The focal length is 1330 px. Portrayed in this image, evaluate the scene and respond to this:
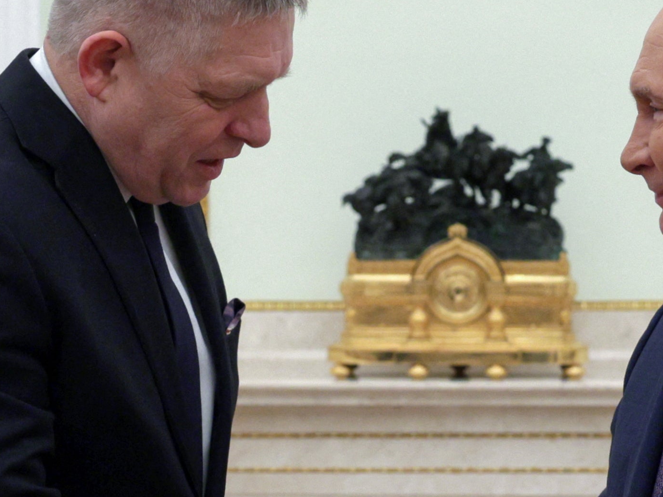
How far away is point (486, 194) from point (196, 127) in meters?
2.73

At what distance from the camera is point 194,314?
183 centimetres

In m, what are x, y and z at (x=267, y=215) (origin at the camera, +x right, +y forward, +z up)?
(-0.22, 4.69, 0.12)

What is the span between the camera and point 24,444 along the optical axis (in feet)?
4.87

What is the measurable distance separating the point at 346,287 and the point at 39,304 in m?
2.82

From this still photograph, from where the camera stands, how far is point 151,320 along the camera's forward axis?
163cm

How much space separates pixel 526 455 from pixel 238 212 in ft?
4.32

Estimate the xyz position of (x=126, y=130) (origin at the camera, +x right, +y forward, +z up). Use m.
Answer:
(-0.26, 1.69, 0.15)

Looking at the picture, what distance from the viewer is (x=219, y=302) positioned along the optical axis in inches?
75.3

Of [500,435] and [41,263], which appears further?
[500,435]

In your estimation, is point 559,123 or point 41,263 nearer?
point 41,263

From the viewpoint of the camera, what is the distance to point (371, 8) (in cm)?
467

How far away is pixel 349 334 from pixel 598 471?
3.04 feet

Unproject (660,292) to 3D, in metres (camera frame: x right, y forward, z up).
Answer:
(1.15, 4.57, -0.15)

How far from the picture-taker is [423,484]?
4285mm

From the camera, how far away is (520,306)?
4283mm

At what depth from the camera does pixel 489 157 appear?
4.28 m

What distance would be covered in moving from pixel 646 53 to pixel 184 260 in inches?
27.1

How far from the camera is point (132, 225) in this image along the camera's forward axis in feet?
5.52

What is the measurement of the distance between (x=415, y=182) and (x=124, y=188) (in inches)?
102

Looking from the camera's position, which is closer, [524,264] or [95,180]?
[95,180]
